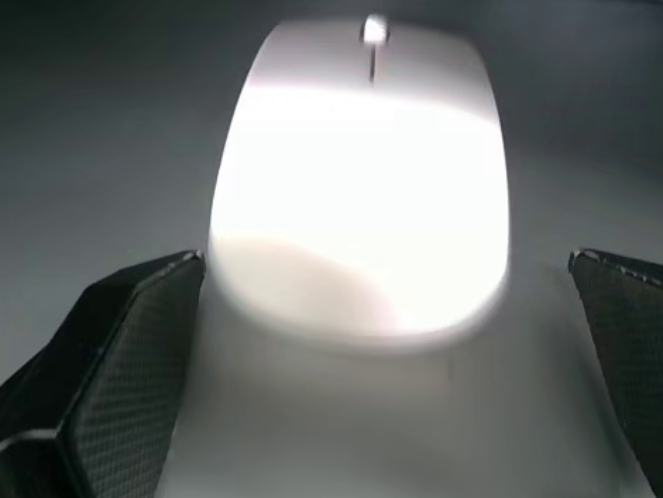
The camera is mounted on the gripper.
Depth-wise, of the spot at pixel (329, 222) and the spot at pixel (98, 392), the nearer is the spot at pixel (98, 392).
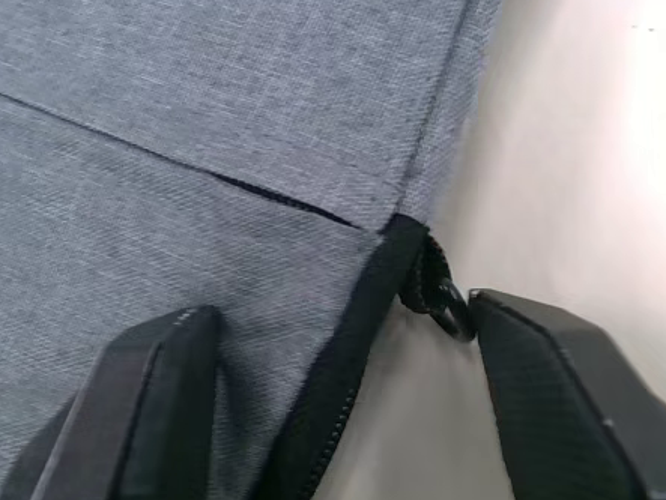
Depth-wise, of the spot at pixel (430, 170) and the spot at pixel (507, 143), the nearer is the spot at pixel (430, 170).
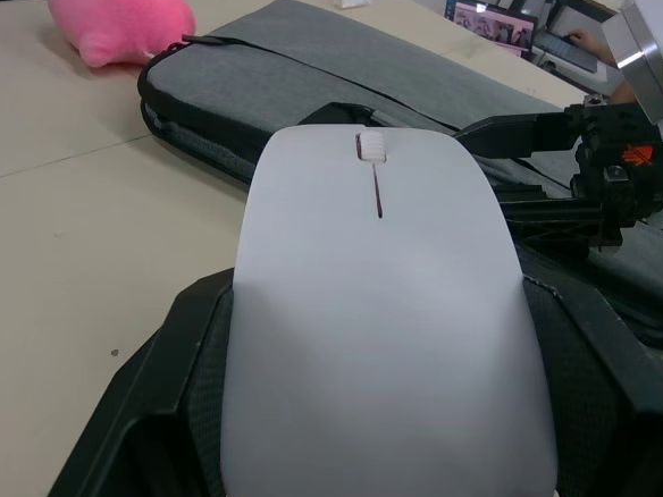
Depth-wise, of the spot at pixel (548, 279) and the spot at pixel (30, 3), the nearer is the spot at pixel (548, 279).
